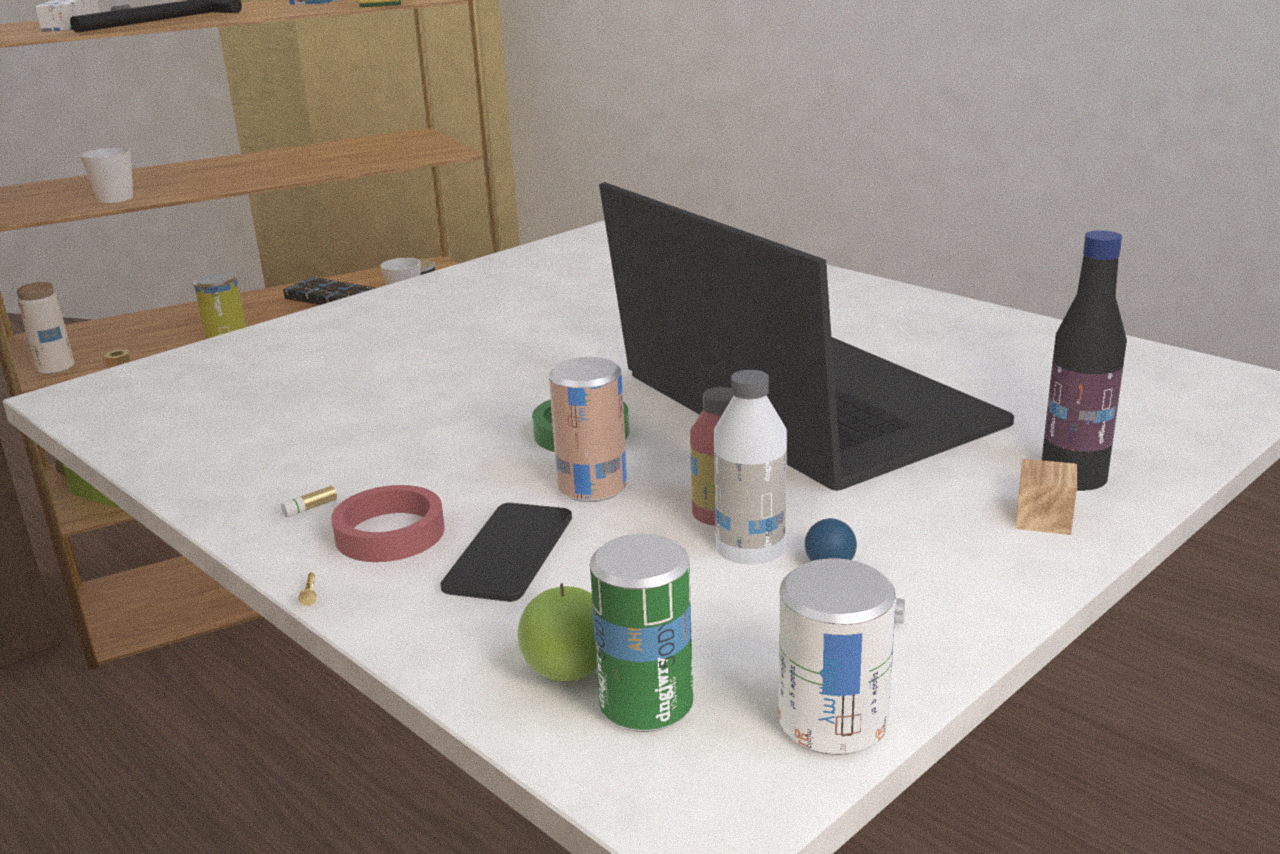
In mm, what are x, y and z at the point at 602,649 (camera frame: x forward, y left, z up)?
(808, 25, -148)

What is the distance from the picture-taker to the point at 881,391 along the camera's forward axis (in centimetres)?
129.5

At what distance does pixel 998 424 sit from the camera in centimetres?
121.6

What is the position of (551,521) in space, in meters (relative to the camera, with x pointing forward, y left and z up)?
(1.077, 0.079, -0.084)

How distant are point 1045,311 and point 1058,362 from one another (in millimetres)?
2110

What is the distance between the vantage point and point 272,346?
1.529 metres

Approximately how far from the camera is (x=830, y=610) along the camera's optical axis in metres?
0.753

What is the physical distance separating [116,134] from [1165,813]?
3.359 meters

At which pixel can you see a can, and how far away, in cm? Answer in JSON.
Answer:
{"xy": [835, 655], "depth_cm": 75.8}

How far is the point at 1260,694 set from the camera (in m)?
2.023

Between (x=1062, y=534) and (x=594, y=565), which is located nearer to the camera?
(x=594, y=565)

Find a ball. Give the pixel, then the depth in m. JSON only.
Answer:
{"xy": [830, 540], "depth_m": 0.975}

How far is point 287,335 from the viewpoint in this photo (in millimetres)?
1563

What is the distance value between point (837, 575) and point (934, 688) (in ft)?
0.442

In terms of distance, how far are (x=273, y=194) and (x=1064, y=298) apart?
6.520 feet

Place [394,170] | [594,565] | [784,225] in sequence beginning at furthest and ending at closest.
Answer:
[784,225]
[394,170]
[594,565]

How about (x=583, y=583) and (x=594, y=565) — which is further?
(x=583, y=583)

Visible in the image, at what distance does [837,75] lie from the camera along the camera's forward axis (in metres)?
2.975

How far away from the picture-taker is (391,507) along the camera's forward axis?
111.6cm
